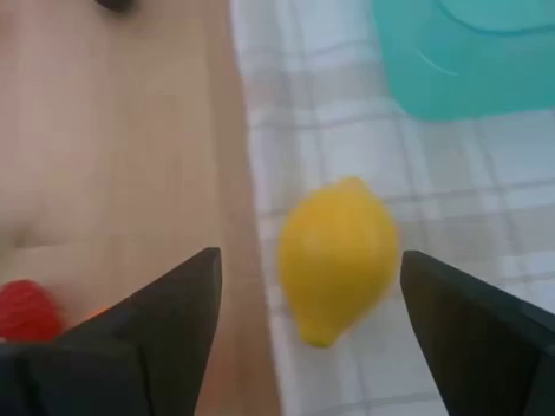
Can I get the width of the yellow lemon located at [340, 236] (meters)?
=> 0.045 m
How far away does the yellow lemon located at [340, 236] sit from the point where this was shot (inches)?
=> 4.9 in
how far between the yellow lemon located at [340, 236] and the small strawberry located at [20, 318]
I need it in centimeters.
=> 12.4 cm
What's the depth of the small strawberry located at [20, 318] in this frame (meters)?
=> 0.144 m
